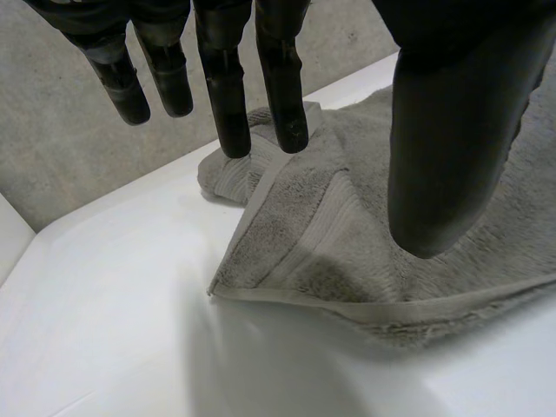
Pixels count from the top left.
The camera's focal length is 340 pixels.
which one closer to camera, the point at (132,250) or the point at (375,75)?
Answer:
point at (132,250)
Quick one: depth of the point at (363,93) (cm)? Digits only.
Answer:
65
Depth ordering question: the point at (79,160) in front of the point at (99,231) relative to the camera?
Answer:
No.
